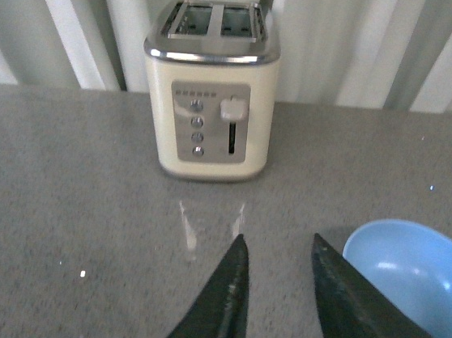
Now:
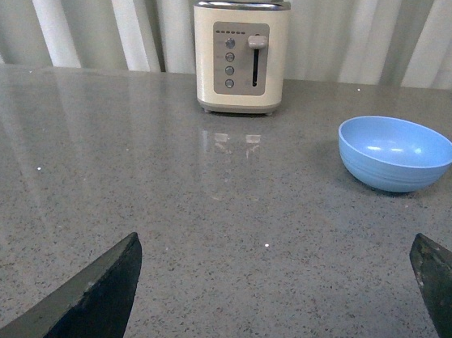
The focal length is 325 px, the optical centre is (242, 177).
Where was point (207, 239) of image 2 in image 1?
out of view
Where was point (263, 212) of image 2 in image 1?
out of view
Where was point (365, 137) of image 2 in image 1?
[374, 242]
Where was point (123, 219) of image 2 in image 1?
out of view
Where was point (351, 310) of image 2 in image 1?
out of view
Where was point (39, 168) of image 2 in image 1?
out of view
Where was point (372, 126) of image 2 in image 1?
[382, 229]
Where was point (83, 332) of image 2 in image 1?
on the gripper
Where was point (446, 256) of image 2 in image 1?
on the gripper
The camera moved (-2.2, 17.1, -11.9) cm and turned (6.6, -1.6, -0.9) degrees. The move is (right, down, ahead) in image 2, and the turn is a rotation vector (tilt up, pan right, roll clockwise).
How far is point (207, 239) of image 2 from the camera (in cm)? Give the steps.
Match in image 1: out of view, so can't triangulate
Estimated depth ≈ 31.5 cm
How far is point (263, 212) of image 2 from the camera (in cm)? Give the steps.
Match in image 1: out of view, so can't triangulate
Estimated depth ≈ 35.5 cm
